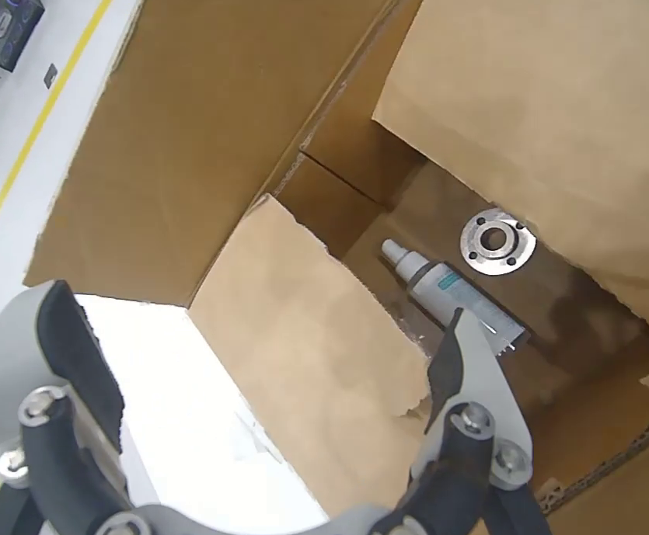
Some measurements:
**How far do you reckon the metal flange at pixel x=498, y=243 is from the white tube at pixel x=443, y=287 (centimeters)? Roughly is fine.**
7 centimeters

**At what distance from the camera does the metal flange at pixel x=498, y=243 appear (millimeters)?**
349 millimeters

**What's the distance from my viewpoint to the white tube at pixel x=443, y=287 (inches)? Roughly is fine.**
13 inches

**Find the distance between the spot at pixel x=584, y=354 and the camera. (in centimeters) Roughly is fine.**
31 centimeters

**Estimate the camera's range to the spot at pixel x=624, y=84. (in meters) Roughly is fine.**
0.20 meters

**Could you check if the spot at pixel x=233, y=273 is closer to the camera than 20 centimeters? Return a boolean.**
false

